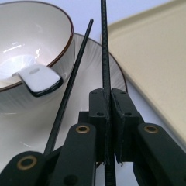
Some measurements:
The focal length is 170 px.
Relative to the camera, point <177, 14> sits at a depth of 25.2 cm.
The scene depth at point <179, 37> is 22.5 cm.
From the lens, point <64, 58> is about 12.4 cm away.
Point <16, 86> and point <120, 52> sit about 14.7 cm from each other.
Point <120, 52> is at a depth of 21.5 cm.
